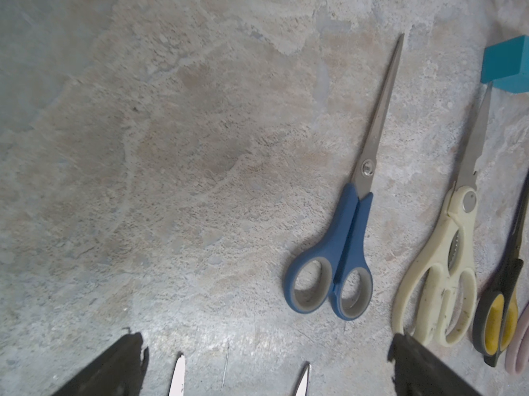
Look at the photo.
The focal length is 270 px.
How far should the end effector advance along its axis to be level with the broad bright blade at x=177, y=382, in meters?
0.020m
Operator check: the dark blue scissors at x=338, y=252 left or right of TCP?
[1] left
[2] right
2
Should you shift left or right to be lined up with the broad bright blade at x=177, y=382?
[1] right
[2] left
2
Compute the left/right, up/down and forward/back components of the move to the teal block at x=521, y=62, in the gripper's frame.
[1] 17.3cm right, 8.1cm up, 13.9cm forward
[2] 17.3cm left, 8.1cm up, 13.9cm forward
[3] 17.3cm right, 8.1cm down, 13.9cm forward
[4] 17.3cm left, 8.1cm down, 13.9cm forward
1
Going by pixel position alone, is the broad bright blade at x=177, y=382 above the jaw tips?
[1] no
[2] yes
1
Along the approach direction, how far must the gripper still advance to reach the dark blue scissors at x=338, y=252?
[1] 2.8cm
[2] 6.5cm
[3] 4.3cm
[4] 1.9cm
2
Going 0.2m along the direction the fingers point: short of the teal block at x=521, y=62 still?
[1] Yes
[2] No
2
